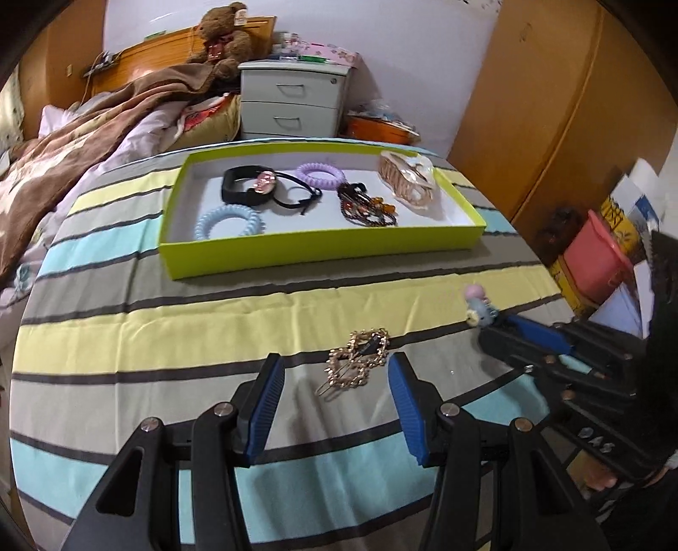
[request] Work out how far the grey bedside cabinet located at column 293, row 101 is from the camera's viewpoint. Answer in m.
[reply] 0.759
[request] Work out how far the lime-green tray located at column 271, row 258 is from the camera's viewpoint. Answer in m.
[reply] 0.173
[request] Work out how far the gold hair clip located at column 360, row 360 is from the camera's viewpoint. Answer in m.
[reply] 0.150
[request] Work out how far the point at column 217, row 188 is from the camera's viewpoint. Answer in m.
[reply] 0.228
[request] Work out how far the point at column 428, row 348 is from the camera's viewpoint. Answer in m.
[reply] 0.164
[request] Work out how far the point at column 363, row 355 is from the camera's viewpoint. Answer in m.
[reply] 0.153
